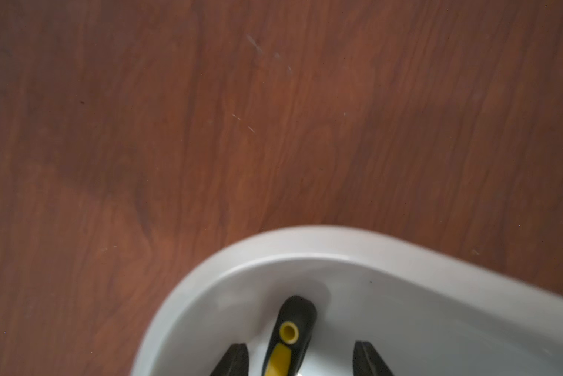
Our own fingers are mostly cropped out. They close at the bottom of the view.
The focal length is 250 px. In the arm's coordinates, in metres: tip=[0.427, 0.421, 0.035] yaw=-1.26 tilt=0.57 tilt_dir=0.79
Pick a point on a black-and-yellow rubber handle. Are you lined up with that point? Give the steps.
Black-and-yellow rubber handle: at (293, 328)
Spot straight below the gripper: (317, 342)
Gap right in the image: about -0.008 m
Gap up in the image: about 0.009 m
Image right, in the arm's axes = (cos(yaw), sin(yaw)) = (cos(-1.26), sin(-1.26)) = (0.306, -0.952)
Image up, in the arm's axes = (-sin(yaw), cos(yaw)) = (0.952, 0.306)
Move = gap right * image right + gap up * image up = -0.008 * (0.306, -0.952) + 0.009 * (0.952, 0.306) = (0.006, 0.010) m
Goal = tip + move = (0.427, 0.421) + (0.006, 0.010) = (0.433, 0.431) m
Length of the move = sqrt(0.006^2 + 0.010^2) = 0.012 m
Lined up (within 0.02 m)? 0.012 < 0.02, so yes
